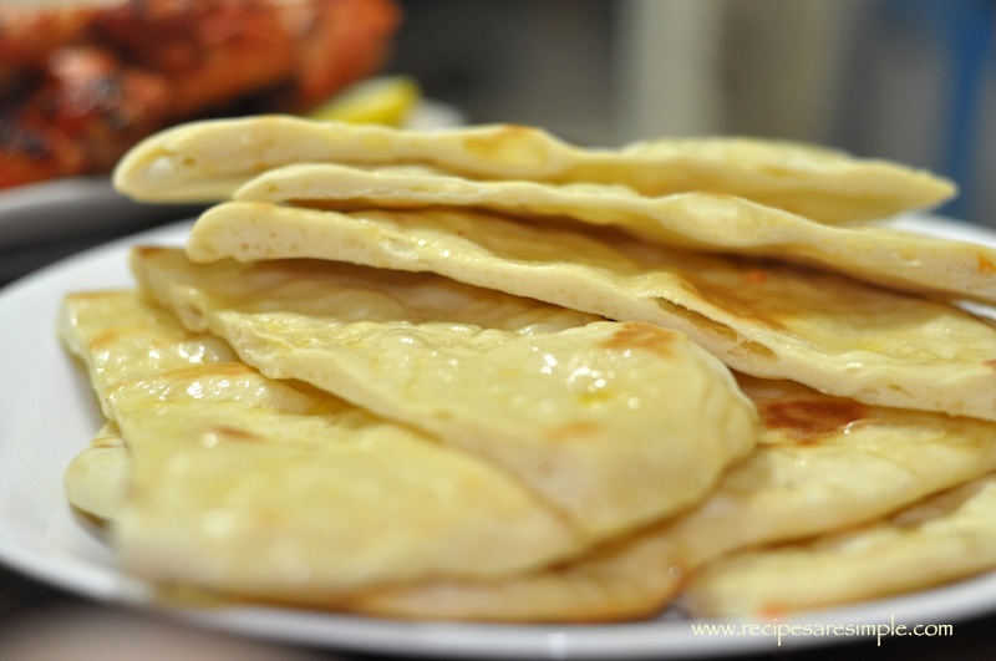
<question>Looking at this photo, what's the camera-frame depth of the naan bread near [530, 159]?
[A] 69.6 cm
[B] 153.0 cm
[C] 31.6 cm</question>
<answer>C</answer>
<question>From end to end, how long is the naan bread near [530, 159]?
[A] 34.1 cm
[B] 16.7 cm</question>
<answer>B</answer>
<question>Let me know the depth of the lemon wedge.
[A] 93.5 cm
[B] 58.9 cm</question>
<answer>B</answer>
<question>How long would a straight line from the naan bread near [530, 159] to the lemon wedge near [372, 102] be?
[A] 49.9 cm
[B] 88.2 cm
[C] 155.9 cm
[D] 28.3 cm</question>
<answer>D</answer>
